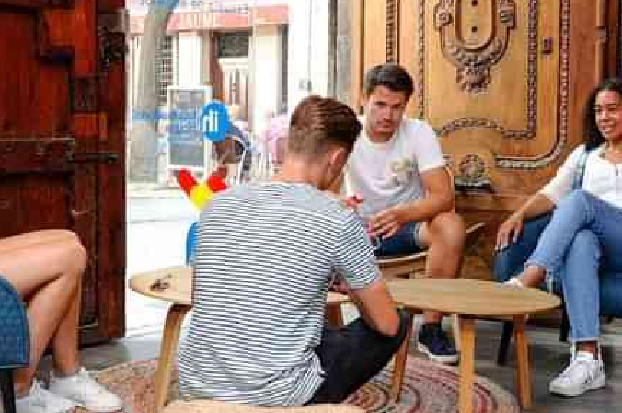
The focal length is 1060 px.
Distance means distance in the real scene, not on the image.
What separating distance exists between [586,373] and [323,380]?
1.42m

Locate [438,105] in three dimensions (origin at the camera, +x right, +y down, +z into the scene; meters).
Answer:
(0.62, -0.49, 5.20)

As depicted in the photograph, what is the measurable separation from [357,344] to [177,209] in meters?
2.48

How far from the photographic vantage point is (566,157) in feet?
16.1

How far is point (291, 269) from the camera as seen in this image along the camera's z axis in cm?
244

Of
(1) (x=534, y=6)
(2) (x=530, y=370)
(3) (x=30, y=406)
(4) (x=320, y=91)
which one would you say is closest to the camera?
(3) (x=30, y=406)

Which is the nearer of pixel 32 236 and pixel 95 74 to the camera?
pixel 32 236

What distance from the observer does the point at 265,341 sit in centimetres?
247

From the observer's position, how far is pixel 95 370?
390 cm

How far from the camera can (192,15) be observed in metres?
5.00

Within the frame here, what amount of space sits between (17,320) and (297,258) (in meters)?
0.92

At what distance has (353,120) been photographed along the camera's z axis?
8.61 feet

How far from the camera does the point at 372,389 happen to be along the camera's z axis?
364 cm

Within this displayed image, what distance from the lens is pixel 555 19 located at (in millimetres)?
4873

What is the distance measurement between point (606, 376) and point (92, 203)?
6.78 ft

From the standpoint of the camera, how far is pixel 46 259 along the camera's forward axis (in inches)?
124

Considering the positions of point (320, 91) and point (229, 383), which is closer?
point (229, 383)

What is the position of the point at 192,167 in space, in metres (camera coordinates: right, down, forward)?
(-0.57, -0.19, 5.07)

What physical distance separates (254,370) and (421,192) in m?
2.01

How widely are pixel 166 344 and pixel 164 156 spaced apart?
1760 millimetres

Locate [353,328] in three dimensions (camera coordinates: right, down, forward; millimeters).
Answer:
(108, 312, 2723)

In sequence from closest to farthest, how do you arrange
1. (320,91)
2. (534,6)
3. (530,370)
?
(530,370), (534,6), (320,91)

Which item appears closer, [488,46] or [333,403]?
[333,403]
